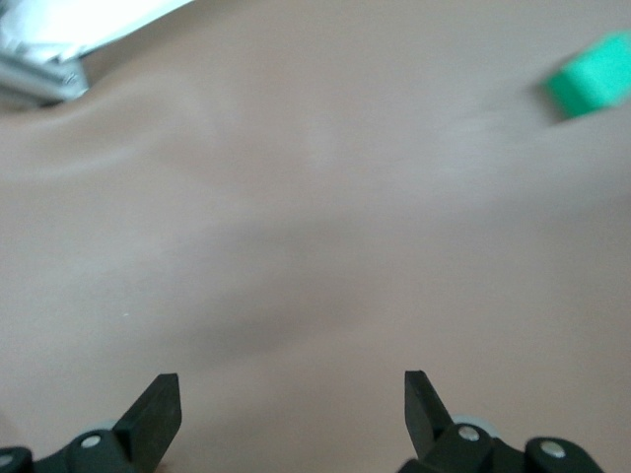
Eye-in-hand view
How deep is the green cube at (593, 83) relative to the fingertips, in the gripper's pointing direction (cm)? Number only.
18.2
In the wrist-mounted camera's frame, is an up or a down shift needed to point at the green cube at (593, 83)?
up
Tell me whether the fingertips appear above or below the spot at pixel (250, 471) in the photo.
above
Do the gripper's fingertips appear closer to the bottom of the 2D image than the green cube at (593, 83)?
yes
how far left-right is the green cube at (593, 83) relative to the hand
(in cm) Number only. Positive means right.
25.0
